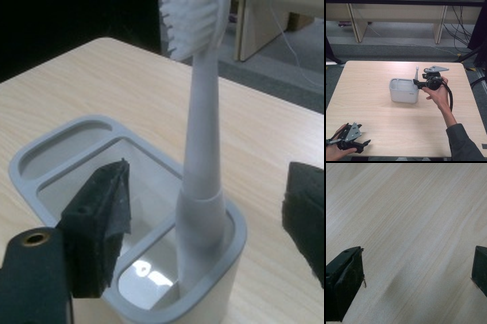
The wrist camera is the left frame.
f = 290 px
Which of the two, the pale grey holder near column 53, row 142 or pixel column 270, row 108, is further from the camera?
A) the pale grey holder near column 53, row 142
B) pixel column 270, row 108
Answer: B) pixel column 270, row 108
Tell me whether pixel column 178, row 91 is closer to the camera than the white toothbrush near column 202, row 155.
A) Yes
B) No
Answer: B) No
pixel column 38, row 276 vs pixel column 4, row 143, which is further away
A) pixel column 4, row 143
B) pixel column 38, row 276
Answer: A) pixel column 4, row 143
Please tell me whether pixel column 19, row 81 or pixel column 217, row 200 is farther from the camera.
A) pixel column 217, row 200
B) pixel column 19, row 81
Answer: B) pixel column 19, row 81
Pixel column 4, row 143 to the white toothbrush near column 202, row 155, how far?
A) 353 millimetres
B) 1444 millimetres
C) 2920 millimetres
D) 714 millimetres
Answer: A) 353 millimetres
